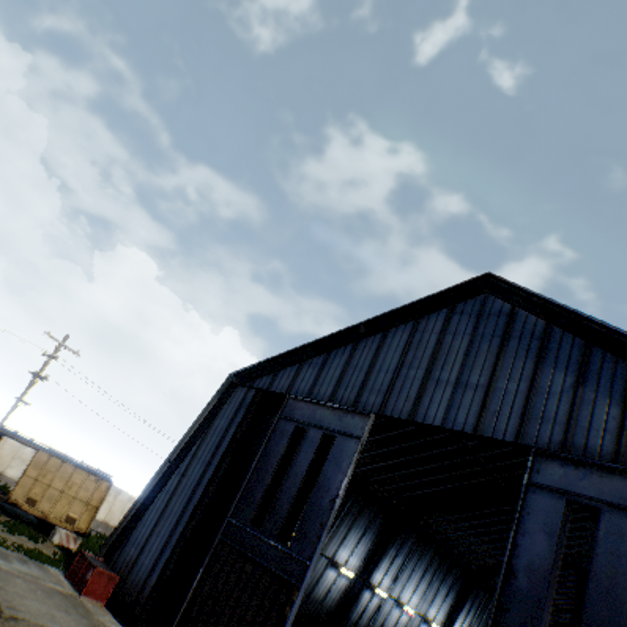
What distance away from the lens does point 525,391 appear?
54.4 feet

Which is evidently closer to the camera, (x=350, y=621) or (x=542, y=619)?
(x=542, y=619)

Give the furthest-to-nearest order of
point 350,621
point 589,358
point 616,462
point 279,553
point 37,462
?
point 350,621 > point 37,462 > point 279,553 > point 589,358 > point 616,462

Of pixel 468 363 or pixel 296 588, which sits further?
pixel 468 363

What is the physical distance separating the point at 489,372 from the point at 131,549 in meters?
17.0

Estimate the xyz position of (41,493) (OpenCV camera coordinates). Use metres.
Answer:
(-16.69, 11.04, 30.39)

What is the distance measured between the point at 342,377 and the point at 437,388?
4.31 m

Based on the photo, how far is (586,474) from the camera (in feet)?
46.2

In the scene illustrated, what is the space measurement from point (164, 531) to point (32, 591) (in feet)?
18.3

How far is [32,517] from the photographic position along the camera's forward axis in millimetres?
33710

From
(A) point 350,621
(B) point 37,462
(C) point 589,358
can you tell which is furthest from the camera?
(A) point 350,621

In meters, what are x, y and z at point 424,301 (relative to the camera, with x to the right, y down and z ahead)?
(4.47, -0.50, 21.01)

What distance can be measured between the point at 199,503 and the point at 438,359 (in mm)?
11574

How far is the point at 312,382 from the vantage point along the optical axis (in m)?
22.2

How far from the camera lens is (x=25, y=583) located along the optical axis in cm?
1783

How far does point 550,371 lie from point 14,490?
1183 inches

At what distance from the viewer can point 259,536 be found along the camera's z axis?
61.6 feet

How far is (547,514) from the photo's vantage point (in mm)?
14060

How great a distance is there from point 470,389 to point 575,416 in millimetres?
3298

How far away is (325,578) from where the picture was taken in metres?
32.8

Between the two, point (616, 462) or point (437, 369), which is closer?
point (616, 462)

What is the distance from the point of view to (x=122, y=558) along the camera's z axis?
22.4 meters

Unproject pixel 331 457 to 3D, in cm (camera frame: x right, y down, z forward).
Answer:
(60, 529, 1905)
